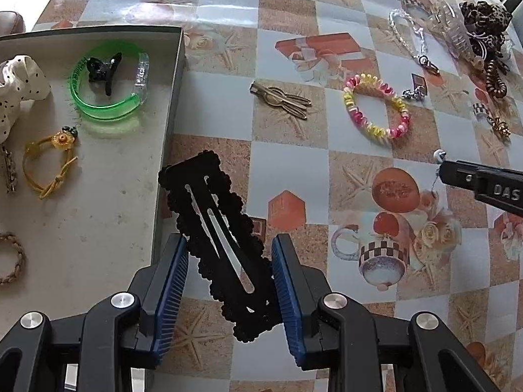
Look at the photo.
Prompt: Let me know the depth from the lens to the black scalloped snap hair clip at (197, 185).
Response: Approximately 5.0 in.

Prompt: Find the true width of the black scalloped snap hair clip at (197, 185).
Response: Approximately 1.0 in.

